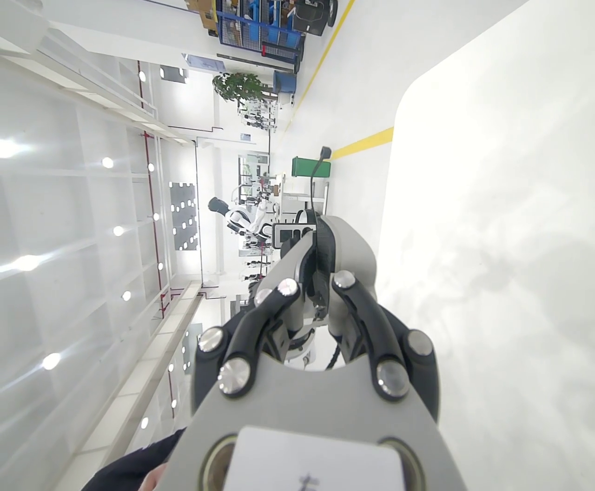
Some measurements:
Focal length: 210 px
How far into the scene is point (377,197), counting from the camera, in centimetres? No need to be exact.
Measured from the camera, point (377,197) is 162 centimetres away.
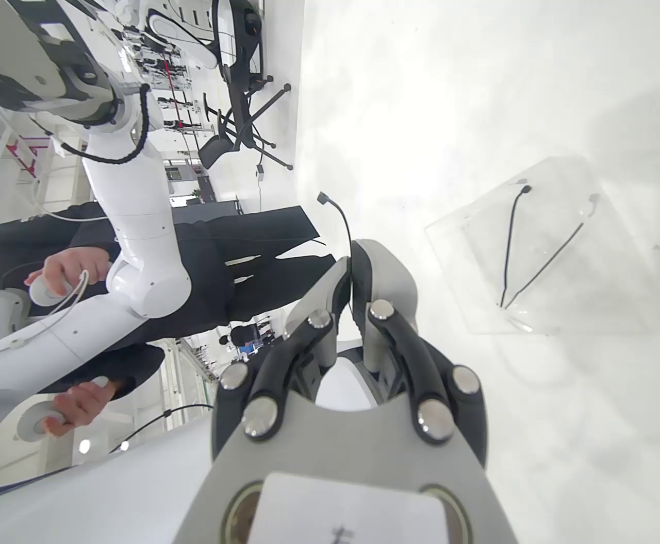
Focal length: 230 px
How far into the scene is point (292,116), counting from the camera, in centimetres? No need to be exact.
Measured from the camera, point (292,116) is 195 centimetres away.
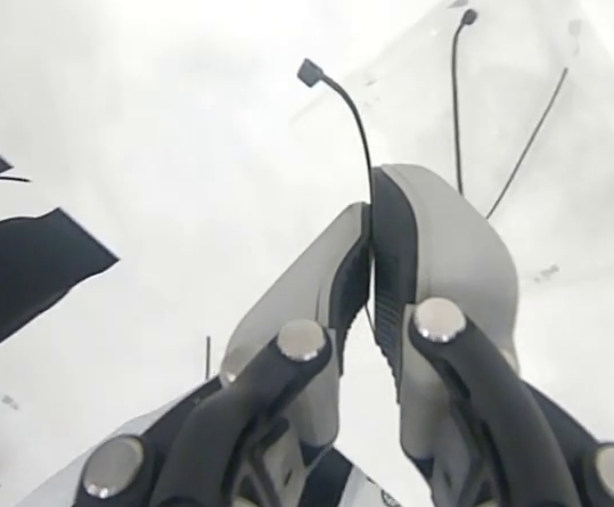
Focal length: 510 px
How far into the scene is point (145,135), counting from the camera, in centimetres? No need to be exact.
Measured from the camera, point (145,135) is 29 centimetres away.
